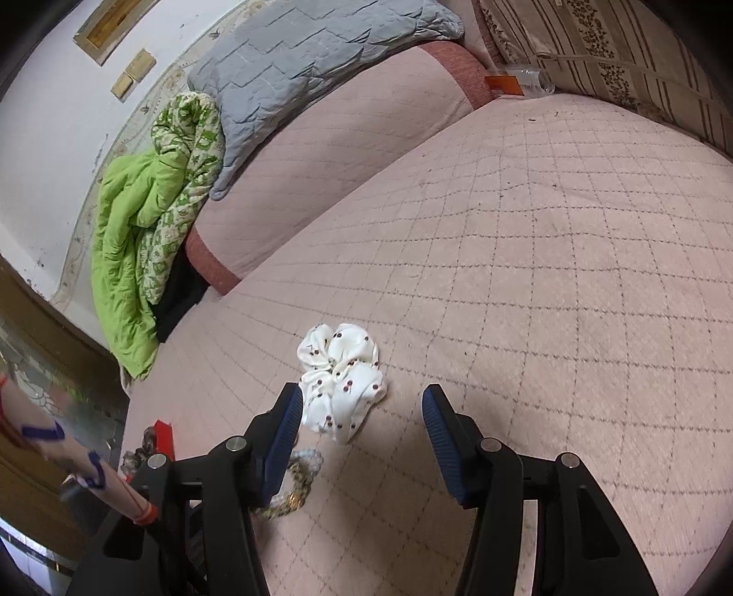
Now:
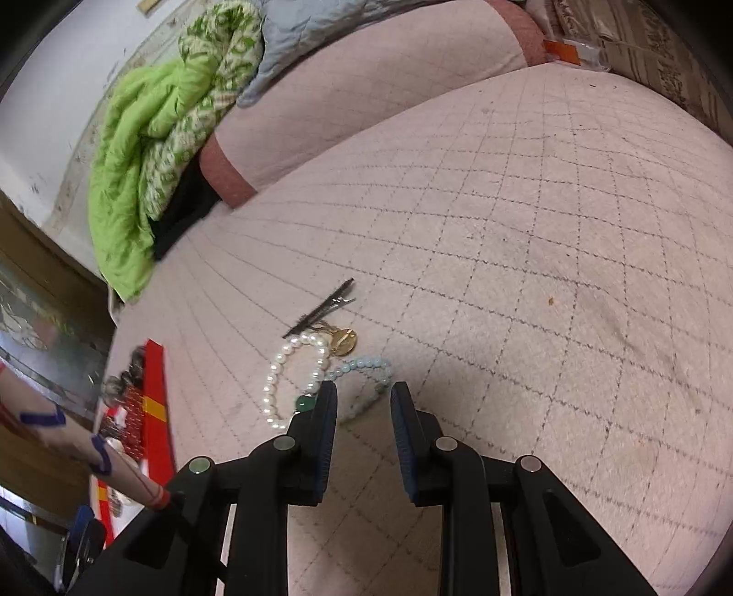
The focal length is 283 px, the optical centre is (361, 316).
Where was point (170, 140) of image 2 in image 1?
[157, 233]
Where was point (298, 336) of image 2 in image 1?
hidden
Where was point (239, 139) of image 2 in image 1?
[217, 231]
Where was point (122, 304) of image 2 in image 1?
[132, 379]
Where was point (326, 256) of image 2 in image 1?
[285, 358]
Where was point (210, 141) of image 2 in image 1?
[192, 233]
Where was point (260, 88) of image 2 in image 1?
[227, 181]
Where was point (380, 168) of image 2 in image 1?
[330, 264]
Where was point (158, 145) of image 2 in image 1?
[148, 235]
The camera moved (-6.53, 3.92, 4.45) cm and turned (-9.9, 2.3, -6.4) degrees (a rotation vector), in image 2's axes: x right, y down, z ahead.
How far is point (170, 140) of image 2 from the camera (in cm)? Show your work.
In image 1: (157, 233)
Lens distortion: too large to triangulate
Depth ~ 41.5 cm
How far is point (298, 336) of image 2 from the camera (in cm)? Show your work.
In image 1: hidden, so can't triangulate
Depth ~ 22.2 cm
